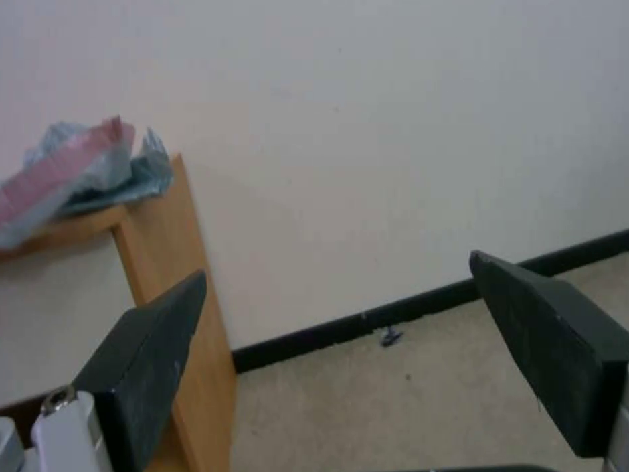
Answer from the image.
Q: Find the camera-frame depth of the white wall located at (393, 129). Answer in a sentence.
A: The distance from the camera to the white wall located at (393, 129) is 0.787 m.
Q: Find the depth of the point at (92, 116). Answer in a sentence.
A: The distance from the camera to the point at (92, 116) is 0.676 m.
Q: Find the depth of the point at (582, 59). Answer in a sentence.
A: The distance from the camera to the point at (582, 59) is 0.805 m.
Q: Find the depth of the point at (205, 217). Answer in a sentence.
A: The distance from the camera to the point at (205, 217) is 0.777 m.
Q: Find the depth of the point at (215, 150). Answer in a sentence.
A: The distance from the camera to the point at (215, 150) is 0.738 m.
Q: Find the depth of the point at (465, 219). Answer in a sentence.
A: The distance from the camera to the point at (465, 219) is 0.894 m.
